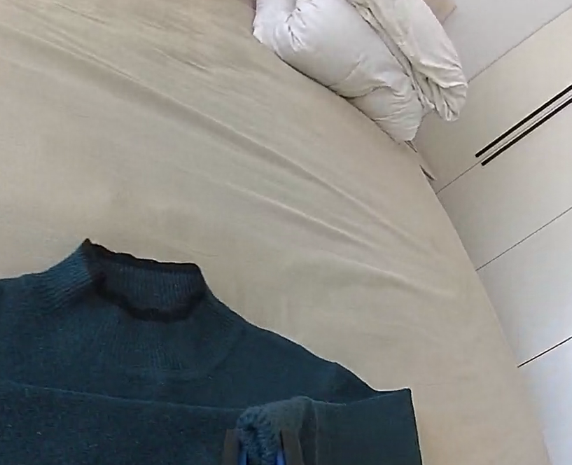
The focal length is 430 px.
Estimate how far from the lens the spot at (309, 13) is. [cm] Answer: 109.2 cm
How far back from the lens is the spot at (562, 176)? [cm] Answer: 178.2 cm
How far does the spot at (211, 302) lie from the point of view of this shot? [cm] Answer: 34.7 cm
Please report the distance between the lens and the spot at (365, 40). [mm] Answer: 1130 mm
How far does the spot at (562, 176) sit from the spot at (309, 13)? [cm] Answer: 146.8 cm
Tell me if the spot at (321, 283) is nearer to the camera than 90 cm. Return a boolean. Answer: True
